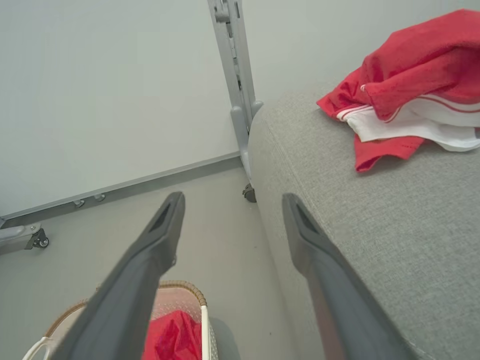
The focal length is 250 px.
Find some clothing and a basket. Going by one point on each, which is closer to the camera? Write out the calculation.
Clothing: at (440, 59), depth: about 20.0 cm
Basket: at (178, 295), depth: about 43.6 cm
Depths: 20.0 < 43.6
Closer: clothing
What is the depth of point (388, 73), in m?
0.244
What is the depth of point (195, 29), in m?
0.636
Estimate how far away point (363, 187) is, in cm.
23.9
